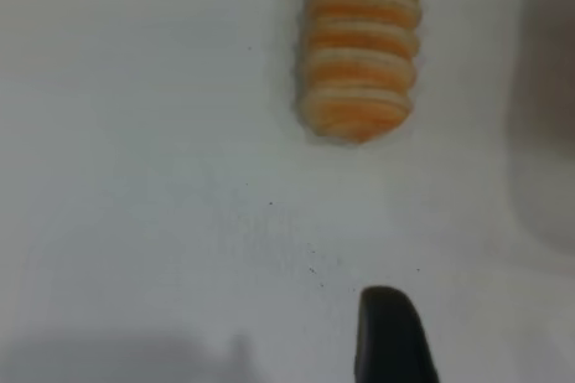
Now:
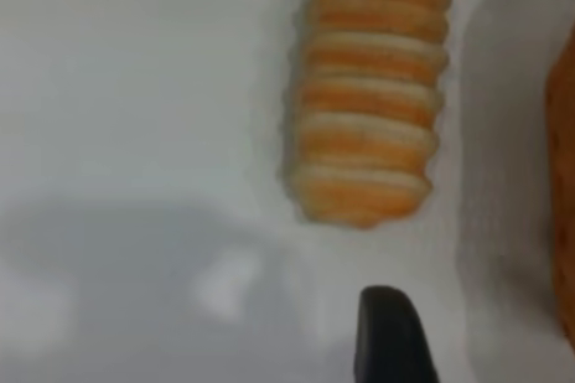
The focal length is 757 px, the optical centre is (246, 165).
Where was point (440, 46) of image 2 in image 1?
[415, 2]
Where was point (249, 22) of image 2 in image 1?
out of view
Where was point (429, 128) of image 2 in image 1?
[408, 60]
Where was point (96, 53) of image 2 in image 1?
[146, 16]
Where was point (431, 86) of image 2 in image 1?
[409, 29]
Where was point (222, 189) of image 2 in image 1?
[248, 117]
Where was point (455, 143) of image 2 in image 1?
[432, 83]
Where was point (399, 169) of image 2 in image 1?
[387, 89]
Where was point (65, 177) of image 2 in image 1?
[125, 108]
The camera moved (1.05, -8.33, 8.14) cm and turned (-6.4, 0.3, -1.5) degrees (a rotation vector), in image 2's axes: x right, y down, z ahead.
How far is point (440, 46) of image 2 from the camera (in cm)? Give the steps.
Match in image 1: (415, 2)
Lens distortion: small
Without the rotation = (415, 2) rotated by (6.4, -0.3, 1.5) degrees = (421, -84)
Disparity in y = -84 - 46 = -130 px
Pixels from centre = -84 - 165 = -249 px
Depth = (focal length * move down - pixels from centre * move ahead) / disparity = (757 * (-8.33) - (-249) * 8.14) / (-130) = (-6305.81 - (-2026.86)) / (-130) = -4278.95 / (-130) = 32.9 cm
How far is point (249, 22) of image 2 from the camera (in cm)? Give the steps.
Match in image 1: out of view, so can't triangulate
Depth: about 34.7 cm
